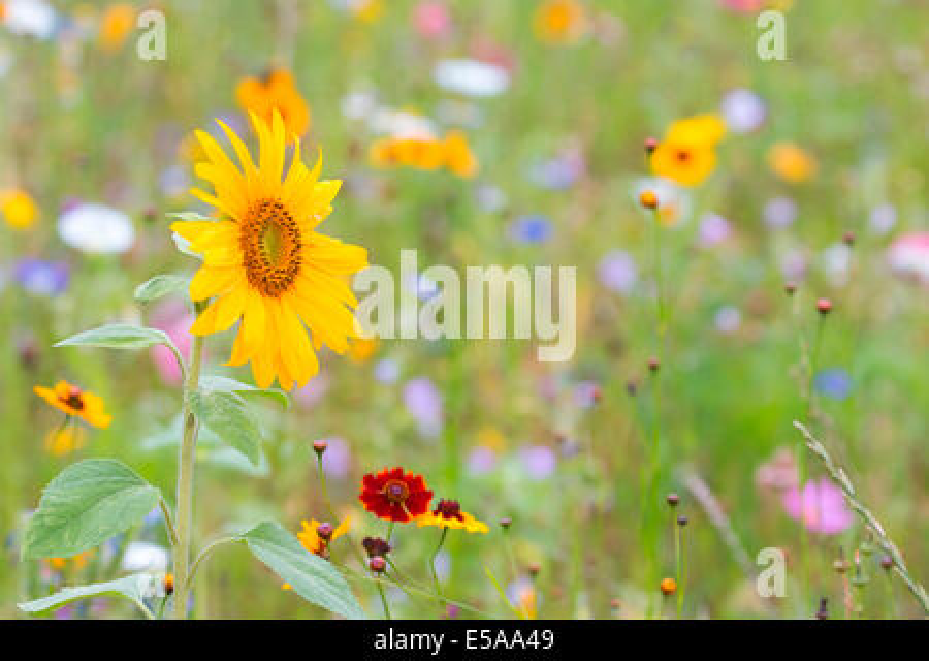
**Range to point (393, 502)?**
Approximately 81.2 centimetres.

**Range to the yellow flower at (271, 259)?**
Approximately 76.5 centimetres.

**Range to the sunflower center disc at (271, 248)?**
Approximately 76.8 centimetres.

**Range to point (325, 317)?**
Approximately 78.3 centimetres.

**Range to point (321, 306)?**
Approximately 78.4 centimetres.

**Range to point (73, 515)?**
Approximately 74.7 centimetres.

